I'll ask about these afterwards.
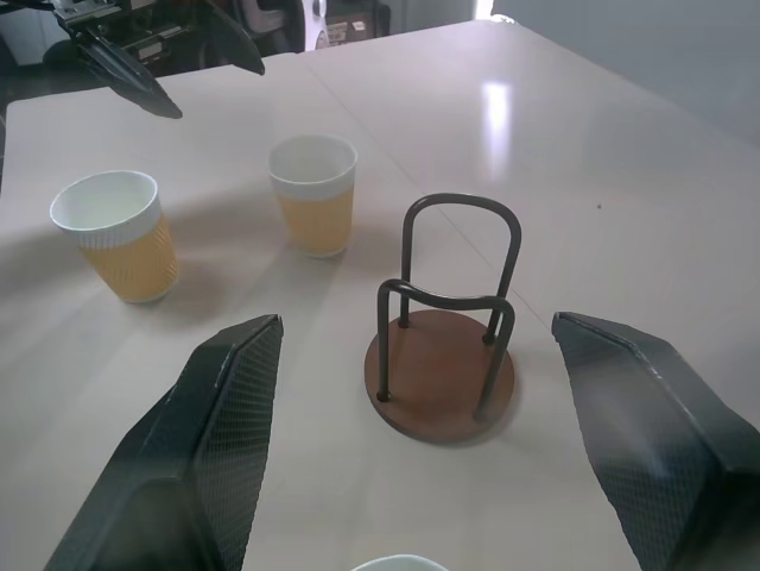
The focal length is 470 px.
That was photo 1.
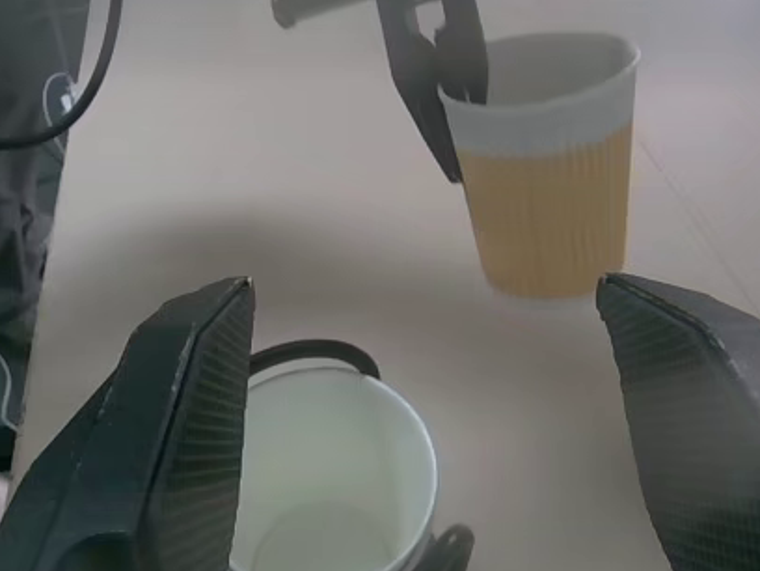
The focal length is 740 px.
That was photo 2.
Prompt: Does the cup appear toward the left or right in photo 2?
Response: Right

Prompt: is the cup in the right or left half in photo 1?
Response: Left

